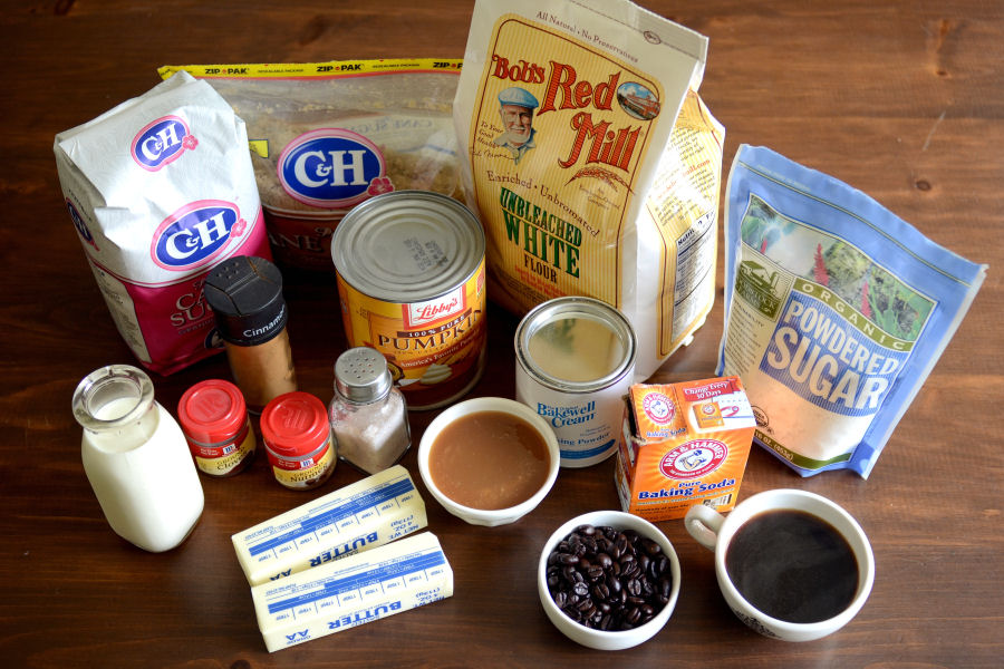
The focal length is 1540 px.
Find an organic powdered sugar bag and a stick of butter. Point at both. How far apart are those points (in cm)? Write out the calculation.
Organic powdered sugar bag: pixel (831, 310), depth ≈ 94.2 cm
Stick of butter: pixel (351, 590), depth ≈ 93.1 cm
Gap across the image ≈ 33.9 cm
Depth gap = 94.2 - 93.1 = 1.1 cm
Straight-line distance = sqrt(gap across the image^2 + depth gap^2) = sqrt(33.9^2 + 1.1^2) = 33.9 cm
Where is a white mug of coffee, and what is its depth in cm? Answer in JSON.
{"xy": [789, 563], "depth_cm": 93.4}
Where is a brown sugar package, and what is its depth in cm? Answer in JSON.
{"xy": [339, 139], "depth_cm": 106.1}
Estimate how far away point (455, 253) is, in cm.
101.9
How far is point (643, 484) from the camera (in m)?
0.96
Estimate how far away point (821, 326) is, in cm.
95.0
